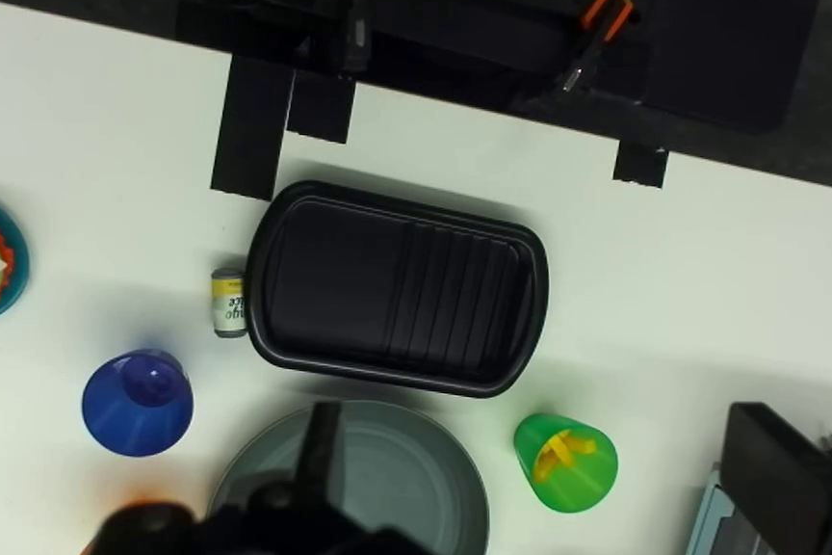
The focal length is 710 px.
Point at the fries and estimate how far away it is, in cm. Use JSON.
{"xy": [562, 450], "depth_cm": 60.4}
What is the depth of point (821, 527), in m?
0.123
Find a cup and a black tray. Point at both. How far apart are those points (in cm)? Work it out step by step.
Cup: at (578, 485), depth ≈ 59.8 cm
Black tray: at (334, 276), depth ≈ 60.7 cm
Difference in the image plane ≈ 27.3 cm
Depth difference = 60.7 − 59.8 = 0.9 cm
Total distance = √(difference in the image plane² + depth difference²) = √(27.3² + 0.9²) = 27.3 cm
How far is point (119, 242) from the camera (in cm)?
57.5
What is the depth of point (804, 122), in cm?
147.5
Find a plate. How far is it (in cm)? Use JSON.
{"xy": [405, 467], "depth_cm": 64.7}
